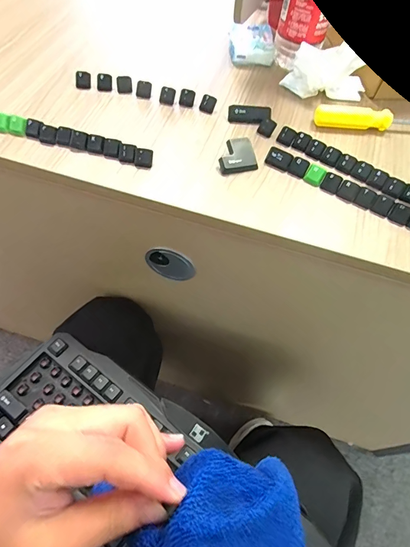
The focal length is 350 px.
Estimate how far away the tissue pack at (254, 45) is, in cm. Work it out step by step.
Opposite edges: (228, 44), (274, 44)
Real size ≈ 6.3 cm
Size in the image = 274 - 228 = 46 px
Depth = focal length · real size / size in the image = 350 · 6.3 / 46 = 47.9 cm
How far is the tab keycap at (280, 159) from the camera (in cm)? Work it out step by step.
Opposite edges: (267, 153), (290, 164)
Real size ≈ 2.7 cm
Size in the image = √((290 - 267)² + (164 - 153)²) = 25 px
Depth = focal length · real size / size in the image = 350 · 2.7 / 25 = 37.8 cm
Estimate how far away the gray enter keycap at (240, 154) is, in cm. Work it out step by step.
Opposite edges: (218, 161), (255, 155)
Real size ≈ 3.9 cm
Size in the image = √((255 - 218)² + (161 - 155)²) = 37 px
Depth = focal length · real size / size in the image = 350 · 3.9 / 37 = 36.9 cm
